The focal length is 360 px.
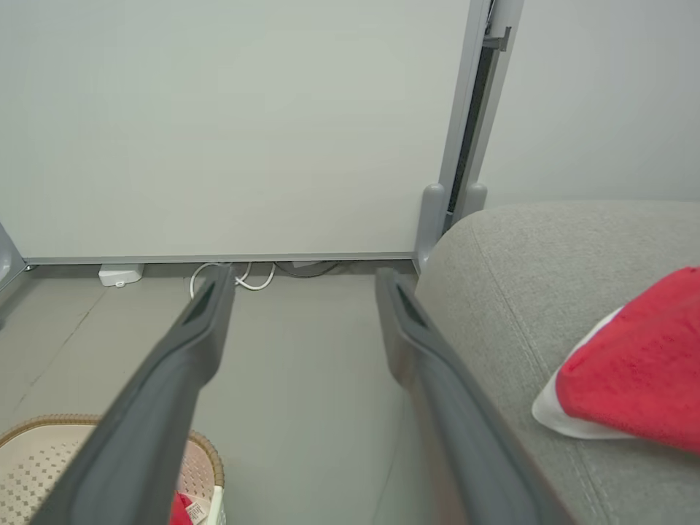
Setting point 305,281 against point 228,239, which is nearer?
point 228,239

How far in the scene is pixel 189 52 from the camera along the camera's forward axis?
0.529 meters

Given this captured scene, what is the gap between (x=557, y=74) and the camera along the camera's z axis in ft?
1.950

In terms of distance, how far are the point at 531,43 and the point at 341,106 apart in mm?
304

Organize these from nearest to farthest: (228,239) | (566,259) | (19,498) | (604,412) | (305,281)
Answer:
(604,412) < (566,259) < (19,498) < (228,239) < (305,281)

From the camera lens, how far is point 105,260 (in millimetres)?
762

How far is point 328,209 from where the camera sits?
72.4 centimetres

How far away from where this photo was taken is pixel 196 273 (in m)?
0.835

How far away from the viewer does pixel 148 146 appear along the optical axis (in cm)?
61.3

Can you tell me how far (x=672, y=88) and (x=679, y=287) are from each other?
1.913 feet

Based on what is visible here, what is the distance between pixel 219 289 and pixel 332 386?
568 mm

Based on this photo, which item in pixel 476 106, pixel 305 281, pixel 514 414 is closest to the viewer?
pixel 514 414

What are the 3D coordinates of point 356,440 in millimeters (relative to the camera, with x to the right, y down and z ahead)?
(9, 272, 548)

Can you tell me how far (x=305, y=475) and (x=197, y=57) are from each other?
2.157 ft

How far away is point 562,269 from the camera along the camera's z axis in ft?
1.057

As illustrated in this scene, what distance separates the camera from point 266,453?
52.2 centimetres

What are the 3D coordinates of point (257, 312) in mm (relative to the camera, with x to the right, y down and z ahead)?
(-201, 107, 748)

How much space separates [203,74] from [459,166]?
1.610 feet

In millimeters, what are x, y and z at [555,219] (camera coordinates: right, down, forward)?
(211, -44, 390)

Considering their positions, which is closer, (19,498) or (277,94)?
(19,498)

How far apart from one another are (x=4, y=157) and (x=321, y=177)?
61.9cm

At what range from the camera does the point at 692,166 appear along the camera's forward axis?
0.707m
